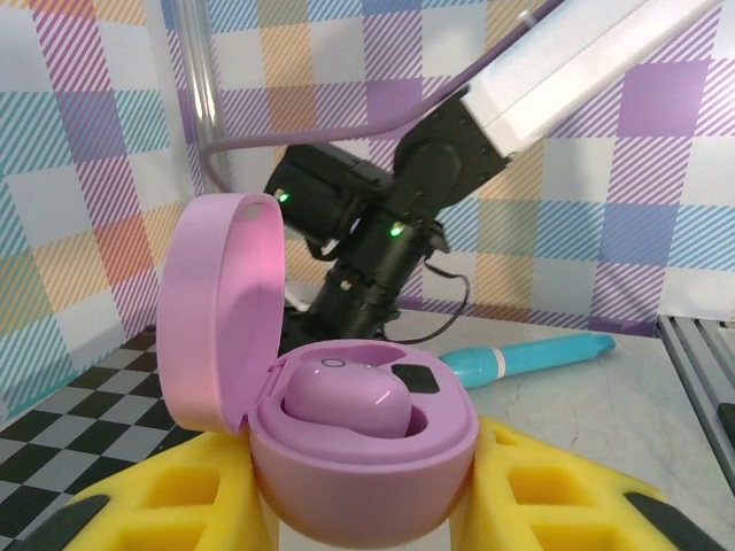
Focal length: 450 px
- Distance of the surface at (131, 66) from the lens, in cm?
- Roughly 66.0 centimetres.
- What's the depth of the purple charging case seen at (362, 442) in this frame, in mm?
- Roughly 62 millimetres.
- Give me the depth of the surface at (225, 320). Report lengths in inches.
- Roughly 3.2 inches.
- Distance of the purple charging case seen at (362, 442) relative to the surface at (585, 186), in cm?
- Roughly 66.7 centimetres.
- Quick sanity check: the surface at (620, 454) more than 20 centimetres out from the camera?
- Yes.
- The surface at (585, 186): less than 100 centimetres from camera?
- Yes.
